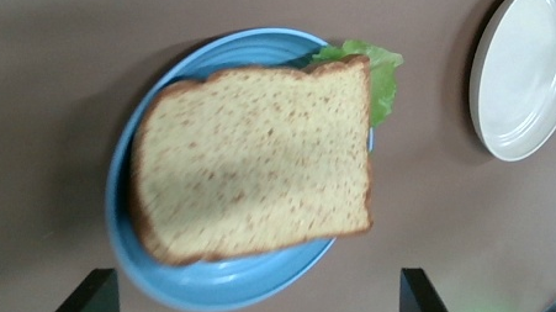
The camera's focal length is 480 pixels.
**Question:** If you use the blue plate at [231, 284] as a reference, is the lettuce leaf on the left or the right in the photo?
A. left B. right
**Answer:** B.

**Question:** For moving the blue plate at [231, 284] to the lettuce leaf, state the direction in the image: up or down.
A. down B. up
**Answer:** B.

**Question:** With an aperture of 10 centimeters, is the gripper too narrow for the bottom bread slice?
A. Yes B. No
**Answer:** A.

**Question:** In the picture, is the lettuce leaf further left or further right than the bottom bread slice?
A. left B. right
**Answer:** B.

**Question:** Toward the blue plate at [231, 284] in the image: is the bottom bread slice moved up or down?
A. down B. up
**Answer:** A.

